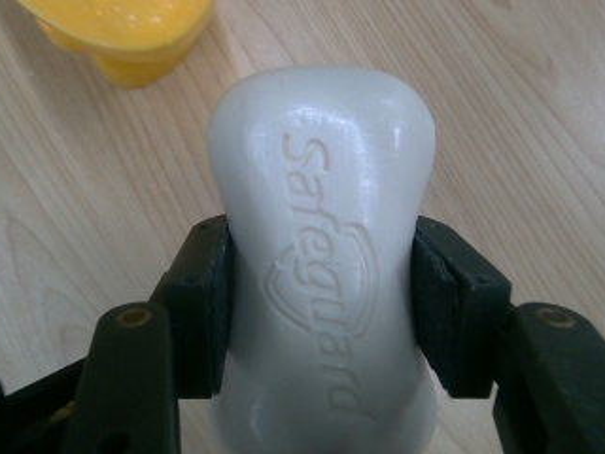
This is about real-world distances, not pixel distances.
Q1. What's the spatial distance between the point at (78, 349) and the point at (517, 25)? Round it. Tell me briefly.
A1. Around 22 cm.

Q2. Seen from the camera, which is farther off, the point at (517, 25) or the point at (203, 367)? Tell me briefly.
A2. The point at (517, 25), by depth.

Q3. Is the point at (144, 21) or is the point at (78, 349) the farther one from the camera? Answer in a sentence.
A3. The point at (78, 349) is farther.

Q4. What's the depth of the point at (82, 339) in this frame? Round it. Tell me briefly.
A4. 15 cm or so.

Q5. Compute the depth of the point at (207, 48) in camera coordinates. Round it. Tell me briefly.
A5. Roughly 16 cm from the viewpoint.

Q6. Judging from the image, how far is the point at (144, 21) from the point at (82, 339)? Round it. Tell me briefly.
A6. Close to 11 cm.

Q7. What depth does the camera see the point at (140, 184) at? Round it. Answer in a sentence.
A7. I'd estimate 16 cm.

